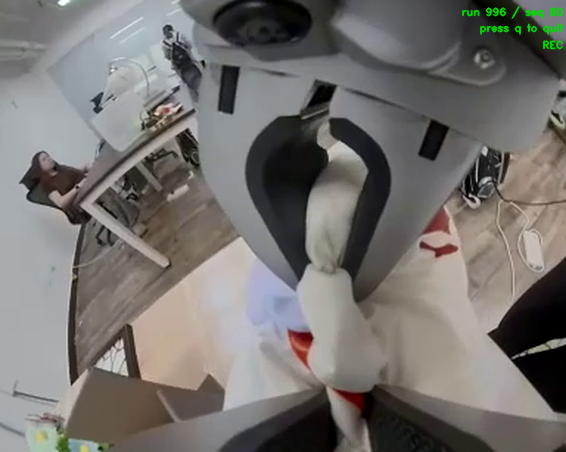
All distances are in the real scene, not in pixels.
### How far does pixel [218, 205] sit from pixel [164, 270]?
0.62 m

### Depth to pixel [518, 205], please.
0.89 m

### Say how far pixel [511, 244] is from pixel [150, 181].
3.04 m

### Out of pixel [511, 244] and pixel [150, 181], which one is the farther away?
pixel [150, 181]

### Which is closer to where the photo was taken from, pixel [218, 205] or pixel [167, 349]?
pixel [167, 349]

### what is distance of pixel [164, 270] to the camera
1.60 m

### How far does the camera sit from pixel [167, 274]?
1.55 m

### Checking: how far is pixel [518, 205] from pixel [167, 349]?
1.69 m

